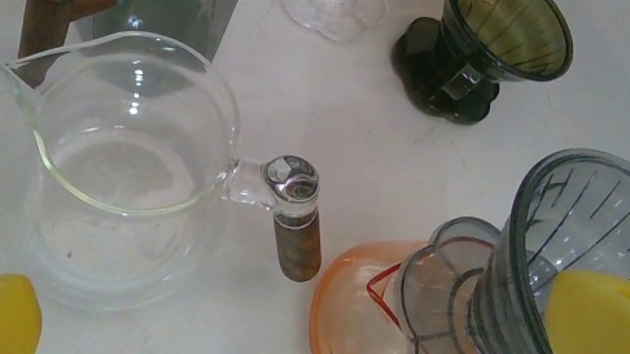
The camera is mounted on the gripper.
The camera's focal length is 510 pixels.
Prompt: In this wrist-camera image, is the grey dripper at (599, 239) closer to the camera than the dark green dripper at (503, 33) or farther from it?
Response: Closer

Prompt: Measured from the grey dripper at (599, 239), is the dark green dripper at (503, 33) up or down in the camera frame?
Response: Up

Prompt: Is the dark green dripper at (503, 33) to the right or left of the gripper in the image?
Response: Right

